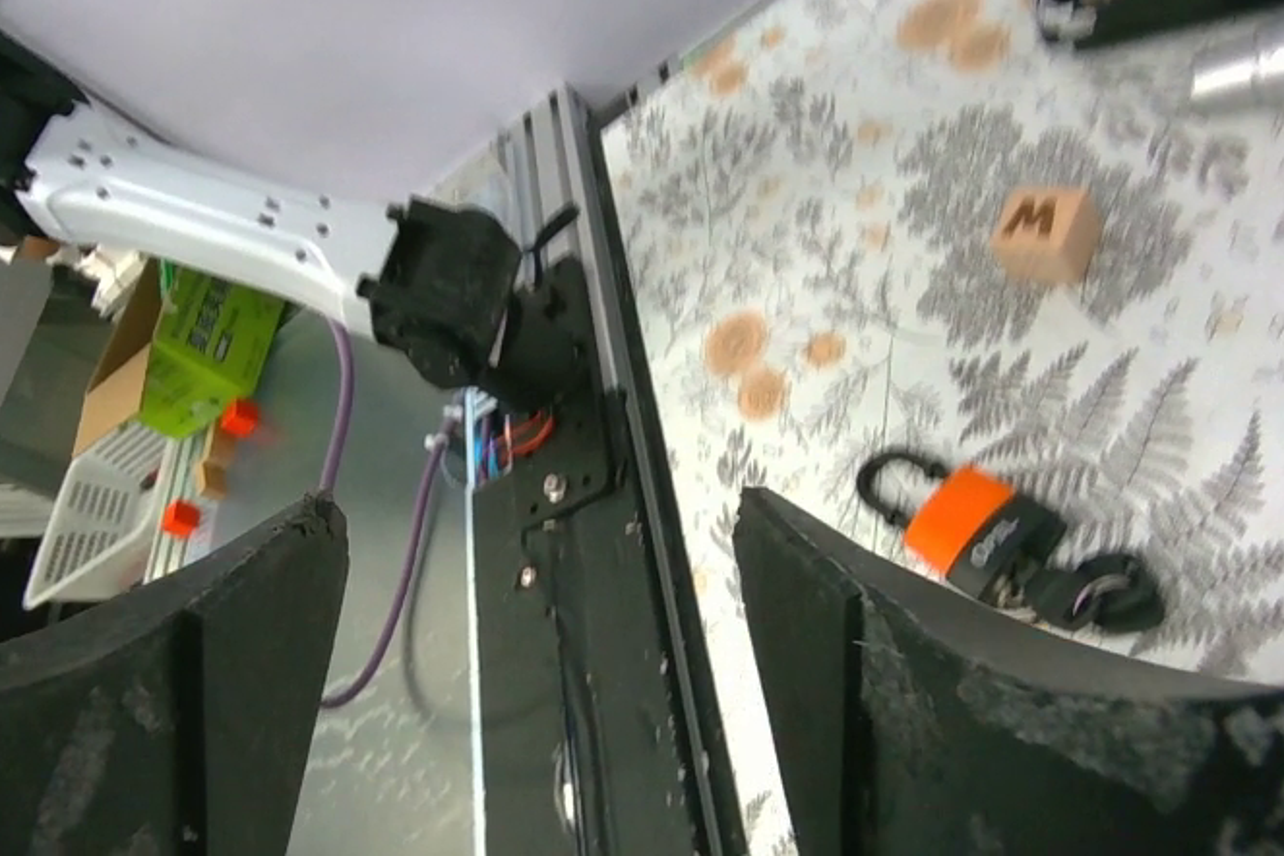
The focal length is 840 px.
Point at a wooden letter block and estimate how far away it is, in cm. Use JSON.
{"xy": [1046, 235], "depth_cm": 34.0}
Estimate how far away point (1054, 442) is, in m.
0.332
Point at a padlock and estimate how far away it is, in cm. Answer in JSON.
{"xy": [984, 535], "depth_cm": 31.0}
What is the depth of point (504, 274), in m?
0.461
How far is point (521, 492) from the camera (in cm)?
51.5
